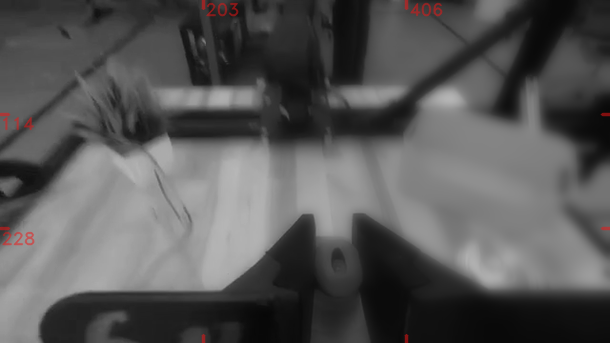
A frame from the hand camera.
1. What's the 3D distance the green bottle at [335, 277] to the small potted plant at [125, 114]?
37.4 cm
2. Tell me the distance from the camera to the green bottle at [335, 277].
8.5 cm
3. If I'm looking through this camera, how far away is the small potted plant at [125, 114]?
36.7 cm
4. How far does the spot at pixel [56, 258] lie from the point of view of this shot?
35.1 cm
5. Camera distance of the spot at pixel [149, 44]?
311.0 cm
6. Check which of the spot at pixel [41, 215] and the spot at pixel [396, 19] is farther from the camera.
the spot at pixel [396, 19]
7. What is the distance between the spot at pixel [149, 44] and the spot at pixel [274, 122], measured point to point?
326.2 cm
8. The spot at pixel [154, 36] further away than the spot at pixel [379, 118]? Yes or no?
yes
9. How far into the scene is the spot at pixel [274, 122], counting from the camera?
51.8 cm
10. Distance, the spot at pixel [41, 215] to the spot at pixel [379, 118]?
50.7 cm
